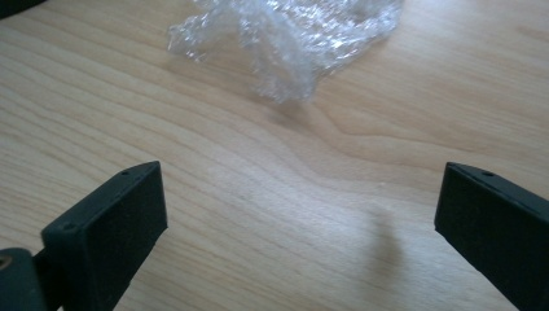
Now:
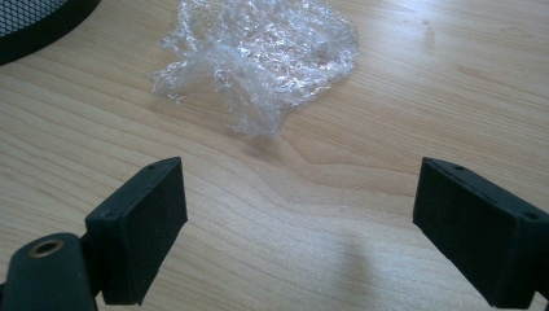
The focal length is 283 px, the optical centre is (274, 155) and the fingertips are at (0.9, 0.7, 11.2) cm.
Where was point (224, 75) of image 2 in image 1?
[252, 29]
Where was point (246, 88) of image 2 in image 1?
[275, 45]
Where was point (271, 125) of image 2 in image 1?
[303, 88]
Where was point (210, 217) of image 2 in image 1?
[232, 189]
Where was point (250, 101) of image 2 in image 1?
[280, 60]
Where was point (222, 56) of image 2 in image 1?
[248, 7]
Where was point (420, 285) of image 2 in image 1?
[467, 274]
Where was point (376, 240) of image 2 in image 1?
[418, 222]
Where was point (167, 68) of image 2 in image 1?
[185, 22]
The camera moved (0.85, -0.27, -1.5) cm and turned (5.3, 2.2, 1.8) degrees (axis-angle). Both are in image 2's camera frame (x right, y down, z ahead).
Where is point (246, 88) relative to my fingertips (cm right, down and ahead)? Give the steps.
In image 1: (275, 45)
Lens distortion: small
Without the rotation = (275, 45) rotated by (-5.3, -2.2, -1.8) degrees = (261, 74)
Shift in x = 261 − 246 = 15 px
Pixels from centre = 261 − 274 = -13 px
Depth = (focal length × move right − pixels from centre × move ahead) / shift = (283 × 0.85 − (-13) × (-1.5)) / 15 = (240.55 − 19.5) / 15 = 221.05 / 15 = 14.7 cm
Right of the camera = (x − centre x) × depth / focal length = (246 − 274) × 14.7 / 283 = -1.5 cm
Down from the camera = (y − centre y) × depth / focal length = (88 − 155) × 14.7 / 283 = -3.5 cm
Offset = (right, down, depth) − fingertips = (-1.5, -3.5, 14.7) − (0.9, 0.7, 11.2) = (-2.4, -4.2, 3.5) cm
Is that point where the fingertips would close? no
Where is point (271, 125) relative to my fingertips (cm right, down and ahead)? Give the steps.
In image 1: (303, 88)
Lens distortion: small
Without the rotation = (303, 88) rotated by (-5.3, -2.2, -1.8) degrees = (290, 115)
Shift in x = 290 − 271 = 19 px
Pixels from centre = 290 − 274 = 16 px
Depth = (focal length × move right − pixels from centre × move ahead) / shift = (283 × 0.85 − 16 × (-1.5)) / 19 = (240.55 − (-24)) / 19 = 264.55 / 19 = 13.9 cm
Right of the camera = (x − centre x) × depth / focal length = (271 − 274) × 13.9 / 283 = -0.1 cm
Down from the camera = (y − centre y) × depth / focal length = (125 − 155) × 13.9 / 283 = -1.5 cm
Offset = (right, down, depth) − fingertips = (-0.1, -1.5, 13.9) − (0.9, 0.7, 11.2) = (-1.0, -2.2, 2.7) cm
Is that point where the fingertips would close? no
